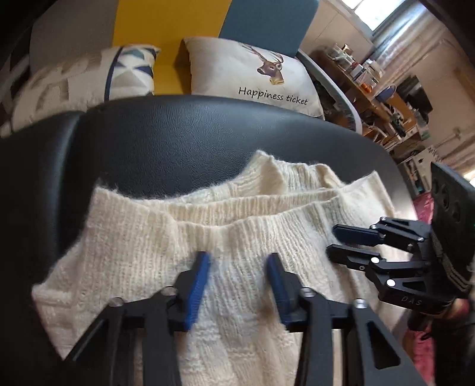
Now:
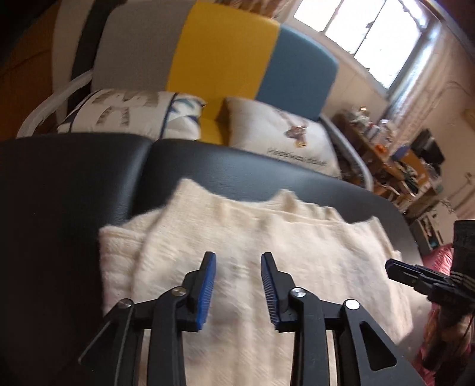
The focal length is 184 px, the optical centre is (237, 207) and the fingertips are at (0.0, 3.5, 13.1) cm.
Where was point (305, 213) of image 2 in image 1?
[293, 181]
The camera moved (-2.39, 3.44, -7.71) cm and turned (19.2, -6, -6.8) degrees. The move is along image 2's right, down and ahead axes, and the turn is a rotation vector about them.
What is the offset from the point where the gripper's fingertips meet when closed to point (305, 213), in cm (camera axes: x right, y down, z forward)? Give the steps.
Match in image 1: (293, 181)
Lens distortion: small
Without the rotation = (293, 181) rotated by (-19.2, 6, 6.8) degrees = (315, 252)
Parallax in y = 252 - 213 = 39 px
Pixels from centre = 252 - 207 = 45 px
Depth = (focal length * move down - pixels from centre * move ahead) / parallax = (184 * 3.44 - 45 * (-7.71)) / 39 = (632.96 - (-346.95)) / 39 = 979.91 / 39 = 25.1 cm
Right of the camera ≈ 9.8 cm
Down from the camera ≈ 0.8 cm
Offset = (right, down, depth) - fingertips = (9.8, 0.8, 25.1) - (0.0, 3.5, 13.1) = (9.8, -2.7, 12.0) cm
Would the fingertips close on that exact spot? no
